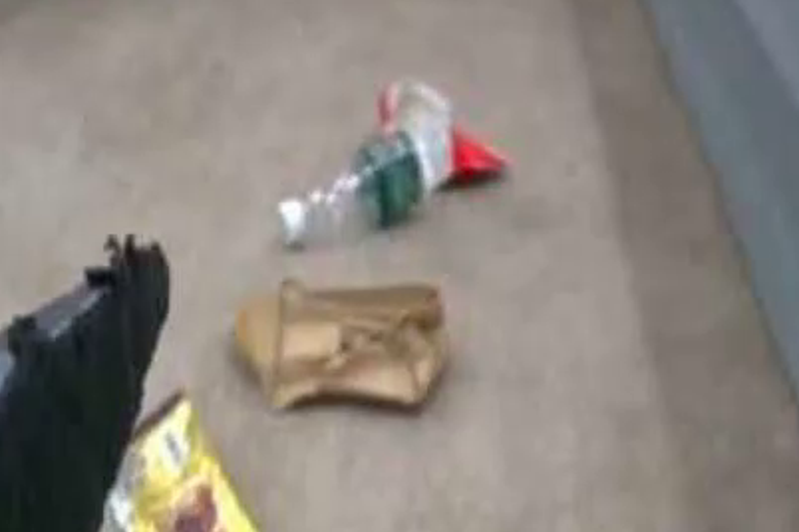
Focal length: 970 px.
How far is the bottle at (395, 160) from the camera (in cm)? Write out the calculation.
Actual span ≈ 20.7 cm
Endpoints: (304, 247), (449, 109)
Span in the image = √((449 − 304)² + (247 − 109)²) = 200 px
Distance = focal length × actual span ÷ span in the image = 970 × 20.7 ÷ 200 = 100.4 cm
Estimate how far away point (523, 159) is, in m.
1.158
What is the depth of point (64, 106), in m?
1.174
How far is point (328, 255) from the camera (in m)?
0.969
